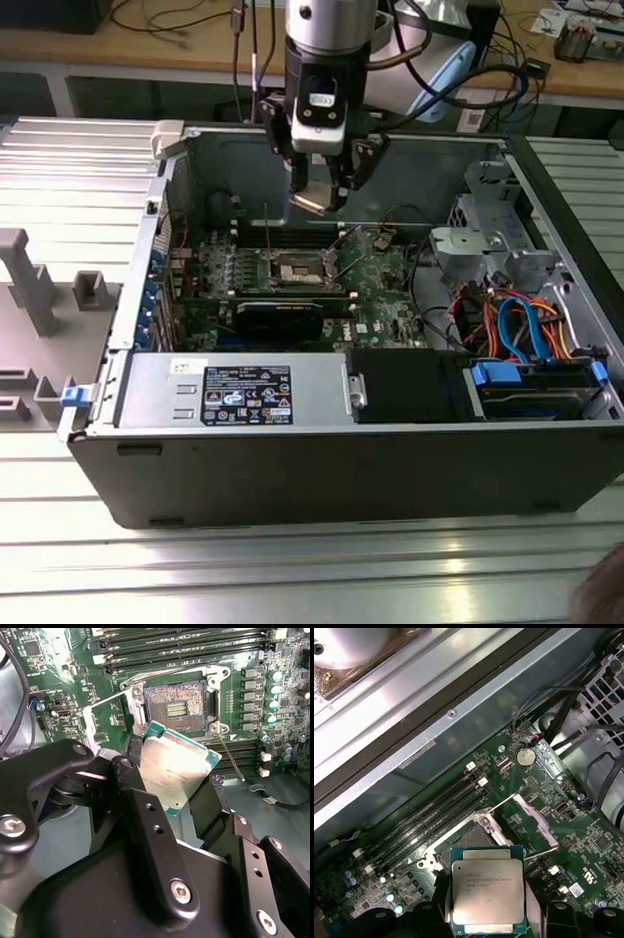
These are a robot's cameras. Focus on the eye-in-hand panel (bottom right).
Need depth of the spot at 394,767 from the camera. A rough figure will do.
134 millimetres.
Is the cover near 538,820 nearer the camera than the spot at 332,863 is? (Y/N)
Y.
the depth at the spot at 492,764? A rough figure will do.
281 millimetres.
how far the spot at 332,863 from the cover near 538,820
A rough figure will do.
224 millimetres.
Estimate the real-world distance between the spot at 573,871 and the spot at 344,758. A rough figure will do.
295 millimetres.
